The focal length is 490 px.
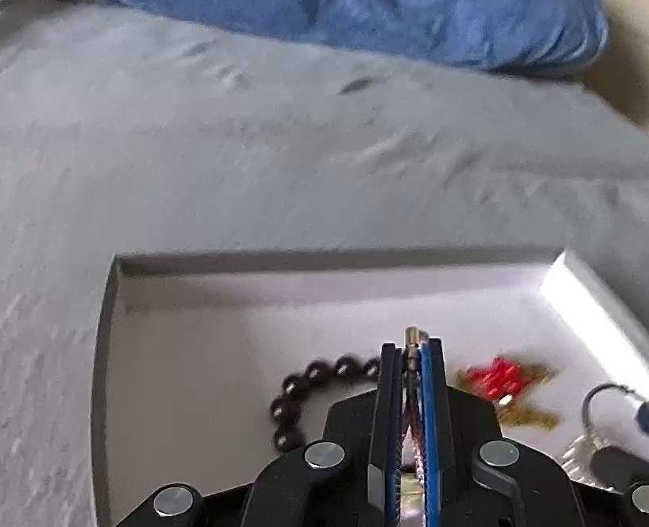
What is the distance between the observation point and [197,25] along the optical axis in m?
0.74

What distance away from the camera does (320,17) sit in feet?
2.74

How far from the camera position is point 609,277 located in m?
0.37

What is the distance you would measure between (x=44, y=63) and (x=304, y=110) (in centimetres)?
33.6

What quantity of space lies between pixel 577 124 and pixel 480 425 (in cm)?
81.1

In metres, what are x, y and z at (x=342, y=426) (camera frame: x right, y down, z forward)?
(0.003, 0.032, 0.092)

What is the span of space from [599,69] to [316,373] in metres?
1.80

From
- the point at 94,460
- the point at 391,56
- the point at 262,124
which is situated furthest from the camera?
the point at 391,56

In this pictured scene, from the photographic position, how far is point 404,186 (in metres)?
0.43

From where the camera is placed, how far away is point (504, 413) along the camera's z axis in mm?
236

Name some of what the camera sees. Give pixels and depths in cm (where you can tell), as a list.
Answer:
- tray (335, 287): 27.7 cm
- bangle (597, 398)

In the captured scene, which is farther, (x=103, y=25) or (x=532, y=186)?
(x=103, y=25)

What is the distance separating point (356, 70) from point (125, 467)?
25.44 inches

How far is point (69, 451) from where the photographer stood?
18.2cm

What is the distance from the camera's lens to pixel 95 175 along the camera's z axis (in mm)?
344

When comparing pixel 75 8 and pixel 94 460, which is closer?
pixel 94 460

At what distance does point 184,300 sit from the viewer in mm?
254

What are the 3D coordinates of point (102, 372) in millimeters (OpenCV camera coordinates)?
(-93, 45, 185)
